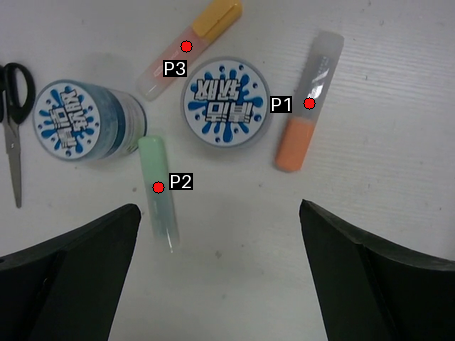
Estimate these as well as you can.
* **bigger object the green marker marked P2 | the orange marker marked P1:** the orange marker
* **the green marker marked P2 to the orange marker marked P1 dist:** 161 millimeters
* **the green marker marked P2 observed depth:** 275 millimeters
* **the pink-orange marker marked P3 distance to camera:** 247 millimeters
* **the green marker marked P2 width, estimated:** 25 millimeters
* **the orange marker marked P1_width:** 25 millimeters
